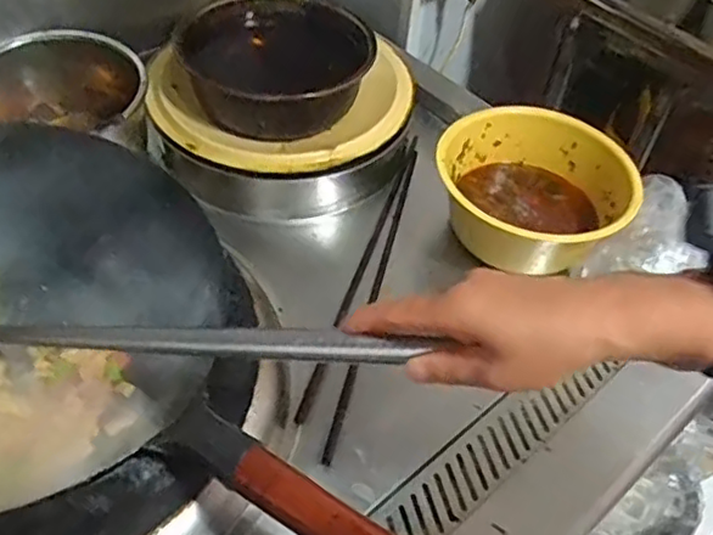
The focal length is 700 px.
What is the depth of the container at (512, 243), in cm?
76.1
